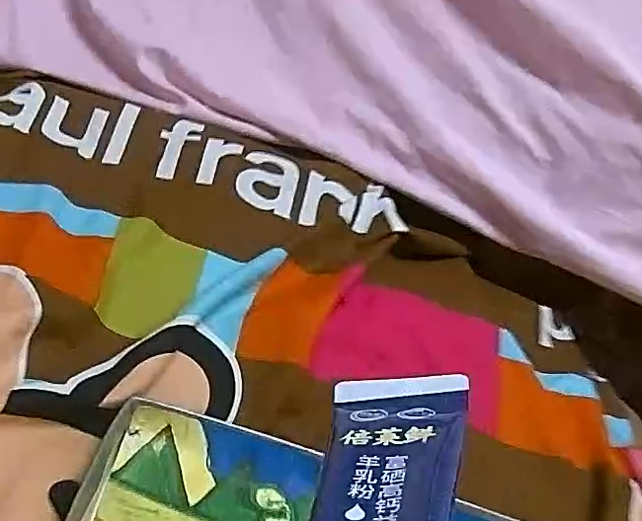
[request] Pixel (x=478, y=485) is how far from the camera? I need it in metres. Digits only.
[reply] 0.45
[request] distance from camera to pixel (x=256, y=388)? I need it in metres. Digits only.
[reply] 0.43
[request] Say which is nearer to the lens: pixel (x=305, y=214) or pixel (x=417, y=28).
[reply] pixel (x=305, y=214)
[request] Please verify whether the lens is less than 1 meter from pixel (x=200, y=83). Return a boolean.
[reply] True
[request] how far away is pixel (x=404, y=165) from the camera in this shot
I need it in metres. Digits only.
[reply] 0.59
